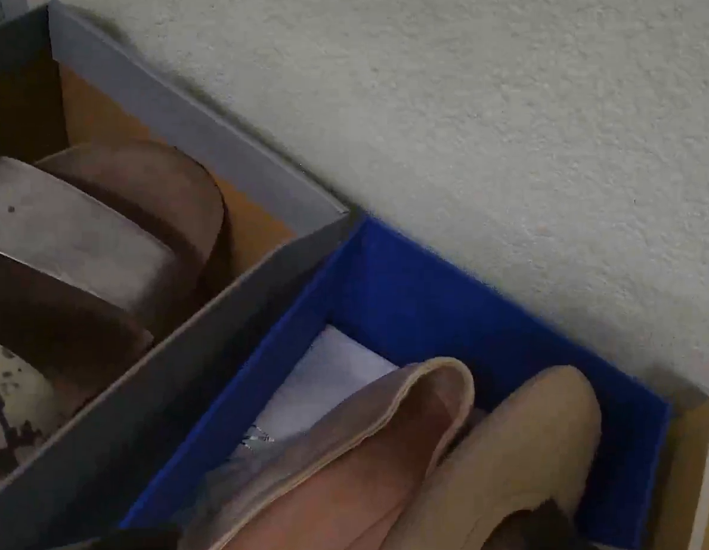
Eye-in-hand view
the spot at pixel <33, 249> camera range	198 mm
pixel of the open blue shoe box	<420, 281>
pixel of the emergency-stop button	Not found
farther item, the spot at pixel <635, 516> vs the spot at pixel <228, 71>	The spot at pixel <228, 71>
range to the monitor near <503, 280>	No monitor in this image
